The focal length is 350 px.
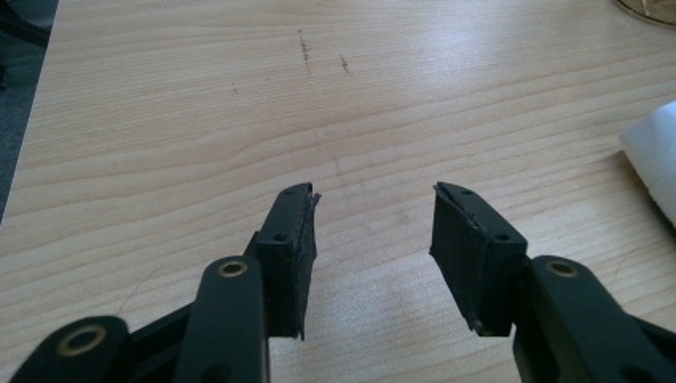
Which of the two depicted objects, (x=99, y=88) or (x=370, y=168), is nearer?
(x=370, y=168)

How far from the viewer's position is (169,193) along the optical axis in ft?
0.510

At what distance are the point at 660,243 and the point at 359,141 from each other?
5.32 inches

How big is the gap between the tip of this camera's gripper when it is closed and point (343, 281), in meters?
0.037

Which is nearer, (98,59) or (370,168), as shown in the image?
(370,168)

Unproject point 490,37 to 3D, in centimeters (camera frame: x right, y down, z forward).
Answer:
(9.5, -9.5, 21.2)

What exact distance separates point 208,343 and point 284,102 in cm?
15.0

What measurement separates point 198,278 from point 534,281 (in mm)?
117

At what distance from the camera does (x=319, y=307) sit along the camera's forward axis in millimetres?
130

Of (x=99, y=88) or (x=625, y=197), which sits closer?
(x=625, y=197)

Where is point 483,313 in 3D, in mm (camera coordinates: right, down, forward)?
(33, 28, 78)

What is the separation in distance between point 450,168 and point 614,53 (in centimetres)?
14.0

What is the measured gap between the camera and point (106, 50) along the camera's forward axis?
0.206m

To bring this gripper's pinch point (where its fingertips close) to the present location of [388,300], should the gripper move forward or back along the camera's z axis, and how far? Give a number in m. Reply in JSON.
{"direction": "forward", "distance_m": 0.019}

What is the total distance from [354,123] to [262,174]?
0.053m

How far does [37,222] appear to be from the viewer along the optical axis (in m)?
0.148

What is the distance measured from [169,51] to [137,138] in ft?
0.215

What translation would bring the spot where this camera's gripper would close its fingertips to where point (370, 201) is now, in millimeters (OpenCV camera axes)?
(4, -2, 40)

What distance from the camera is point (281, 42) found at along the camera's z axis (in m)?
0.209

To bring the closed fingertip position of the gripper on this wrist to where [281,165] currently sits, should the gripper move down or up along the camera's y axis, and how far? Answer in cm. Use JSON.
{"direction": "up", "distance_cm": 1.9}

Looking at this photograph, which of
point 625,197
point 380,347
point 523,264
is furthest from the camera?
point 625,197

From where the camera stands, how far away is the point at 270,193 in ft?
0.509

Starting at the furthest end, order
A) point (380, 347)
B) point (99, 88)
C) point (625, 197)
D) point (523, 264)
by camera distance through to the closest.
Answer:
point (99, 88) → point (625, 197) → point (380, 347) → point (523, 264)

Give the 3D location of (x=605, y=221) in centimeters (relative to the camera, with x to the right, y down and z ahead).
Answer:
(11.6, 1.3, 14.8)

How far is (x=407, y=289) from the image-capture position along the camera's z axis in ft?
0.437

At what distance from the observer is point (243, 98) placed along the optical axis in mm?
186

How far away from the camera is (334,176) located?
160 millimetres
